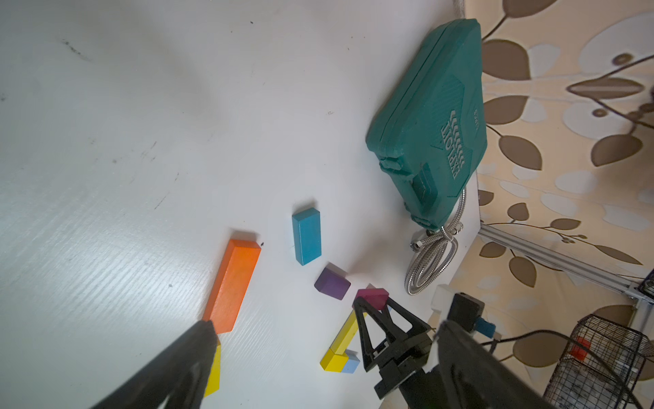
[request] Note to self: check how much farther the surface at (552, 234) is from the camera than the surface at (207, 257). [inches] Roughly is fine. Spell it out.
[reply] eighteen inches
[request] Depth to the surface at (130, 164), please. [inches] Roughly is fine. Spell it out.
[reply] six inches
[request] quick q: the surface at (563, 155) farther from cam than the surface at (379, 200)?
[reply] yes
